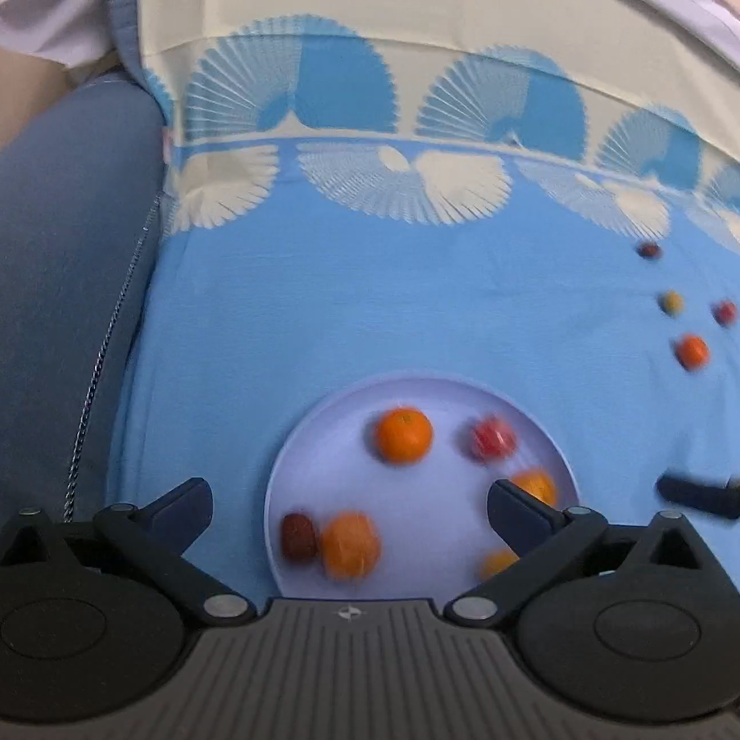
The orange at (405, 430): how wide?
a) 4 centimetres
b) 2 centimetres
a)
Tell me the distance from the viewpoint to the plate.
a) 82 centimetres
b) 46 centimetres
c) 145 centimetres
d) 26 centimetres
d)
